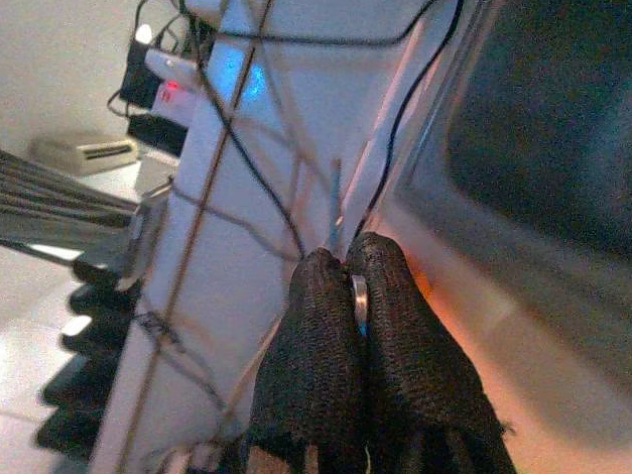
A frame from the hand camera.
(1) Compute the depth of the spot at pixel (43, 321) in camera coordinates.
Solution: Approximately 95.3 cm
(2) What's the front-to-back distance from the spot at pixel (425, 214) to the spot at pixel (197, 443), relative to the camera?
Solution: Approximately 21.1 cm
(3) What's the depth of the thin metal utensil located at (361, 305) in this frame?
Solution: Approximately 7.7 cm
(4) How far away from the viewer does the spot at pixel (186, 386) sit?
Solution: Approximately 55.1 cm
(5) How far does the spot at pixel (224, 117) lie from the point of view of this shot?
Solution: Approximately 40.0 cm
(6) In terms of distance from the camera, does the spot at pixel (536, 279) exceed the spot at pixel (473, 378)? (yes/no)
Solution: Yes
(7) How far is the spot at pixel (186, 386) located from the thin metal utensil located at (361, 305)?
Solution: Approximately 54.4 cm
